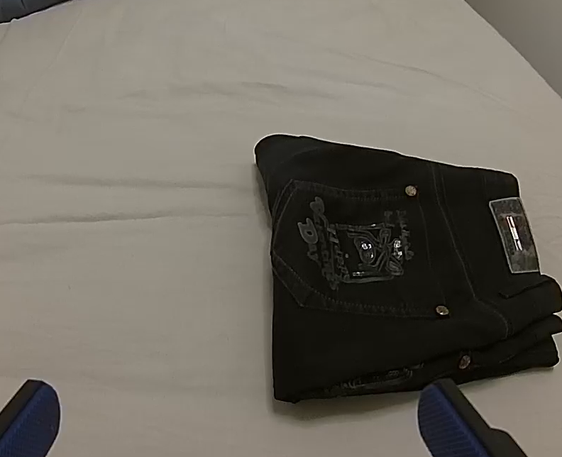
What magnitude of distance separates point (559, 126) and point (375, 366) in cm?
47.2

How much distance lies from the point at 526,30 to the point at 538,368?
2000mm

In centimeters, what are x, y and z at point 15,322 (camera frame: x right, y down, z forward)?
(-18.7, 6.6, 26.6)

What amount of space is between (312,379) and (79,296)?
172 mm

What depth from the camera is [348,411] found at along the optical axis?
0.816 feet

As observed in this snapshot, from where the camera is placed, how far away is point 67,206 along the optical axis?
13.64 inches

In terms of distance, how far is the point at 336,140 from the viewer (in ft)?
1.42

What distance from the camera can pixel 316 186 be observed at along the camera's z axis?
322 millimetres

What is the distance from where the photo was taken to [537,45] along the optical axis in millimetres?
1619

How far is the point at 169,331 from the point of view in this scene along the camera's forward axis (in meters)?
0.28

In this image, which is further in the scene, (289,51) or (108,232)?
(289,51)

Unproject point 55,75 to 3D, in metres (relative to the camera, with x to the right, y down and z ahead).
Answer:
(-0.293, -0.208, 0.505)

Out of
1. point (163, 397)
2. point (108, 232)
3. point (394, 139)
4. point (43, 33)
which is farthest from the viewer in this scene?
point (43, 33)

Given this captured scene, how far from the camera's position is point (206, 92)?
0.48m

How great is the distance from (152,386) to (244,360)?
0.06 m

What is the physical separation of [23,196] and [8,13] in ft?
1.91

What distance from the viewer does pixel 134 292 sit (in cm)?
29.5

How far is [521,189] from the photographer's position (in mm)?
407

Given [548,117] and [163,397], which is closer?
[163,397]

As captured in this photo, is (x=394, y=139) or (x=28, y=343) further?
(x=394, y=139)

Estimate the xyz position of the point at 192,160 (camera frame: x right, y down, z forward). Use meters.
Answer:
(-0.080, -0.063, 0.397)

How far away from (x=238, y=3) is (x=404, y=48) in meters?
0.30

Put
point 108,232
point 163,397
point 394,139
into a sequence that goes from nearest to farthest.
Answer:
point 163,397 < point 108,232 < point 394,139
